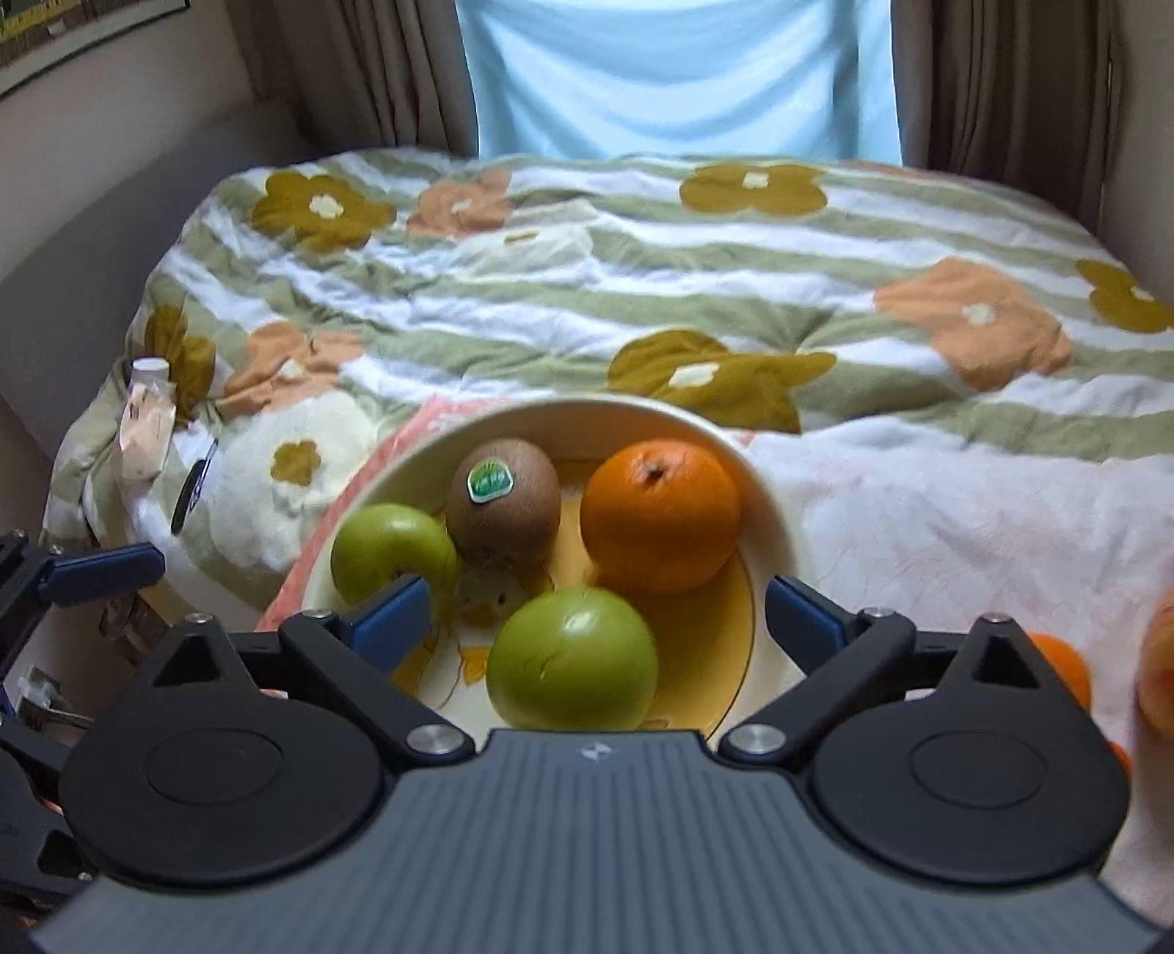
(1) Report the depth value at the orange near (662, 505). Use centimetres. Reply in plain English.
Solution: The camera depth at the orange near (662, 505) is 18.7cm.
(2) In this image, which is closer: the green fruit near (572, 660) or the bowl near (723, 667)? Reply in plain English.
Solution: Checking the green fruit near (572, 660) against the bowl near (723, 667), the one with less depth is the green fruit.
(3) How wide does the hand have to open to take the orange near (662, 505) (centimetres)? Reply in plain English.
Solution: For the orange near (662, 505), the width is 5.9cm.
